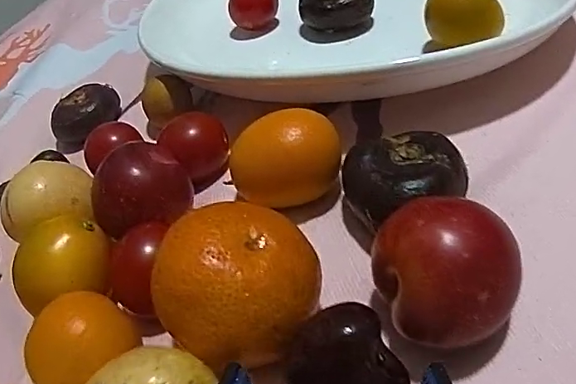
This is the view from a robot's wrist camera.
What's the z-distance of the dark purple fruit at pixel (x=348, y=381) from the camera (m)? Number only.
0.115
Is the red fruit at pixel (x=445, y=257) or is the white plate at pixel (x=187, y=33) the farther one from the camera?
white plate
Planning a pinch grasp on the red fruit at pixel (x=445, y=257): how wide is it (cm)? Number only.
3.9
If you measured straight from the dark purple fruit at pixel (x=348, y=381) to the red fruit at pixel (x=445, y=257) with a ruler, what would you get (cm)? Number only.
3.7
